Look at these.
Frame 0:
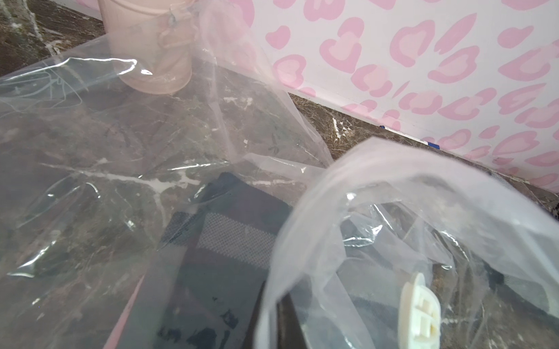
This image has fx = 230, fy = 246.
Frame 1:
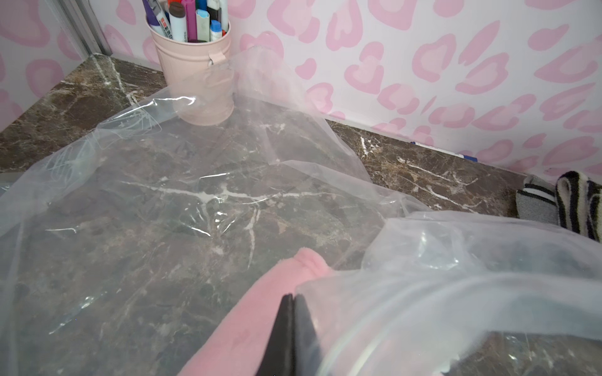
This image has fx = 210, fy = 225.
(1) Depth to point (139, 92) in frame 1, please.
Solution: 0.33 metres.
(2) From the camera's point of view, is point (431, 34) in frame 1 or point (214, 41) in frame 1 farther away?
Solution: Point (431, 34) in frame 1.
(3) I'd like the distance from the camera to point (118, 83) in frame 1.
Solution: 0.33 metres.
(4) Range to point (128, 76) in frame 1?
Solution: 0.35 metres.
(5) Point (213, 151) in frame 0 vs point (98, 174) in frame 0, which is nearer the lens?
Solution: Point (98, 174) in frame 0.
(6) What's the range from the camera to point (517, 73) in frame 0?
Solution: 0.37 metres.
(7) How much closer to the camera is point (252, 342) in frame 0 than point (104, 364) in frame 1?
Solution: 0.11 metres.
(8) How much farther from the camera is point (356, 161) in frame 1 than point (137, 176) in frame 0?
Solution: 0.13 metres.
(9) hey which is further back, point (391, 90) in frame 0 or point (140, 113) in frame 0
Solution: Point (391, 90) in frame 0.
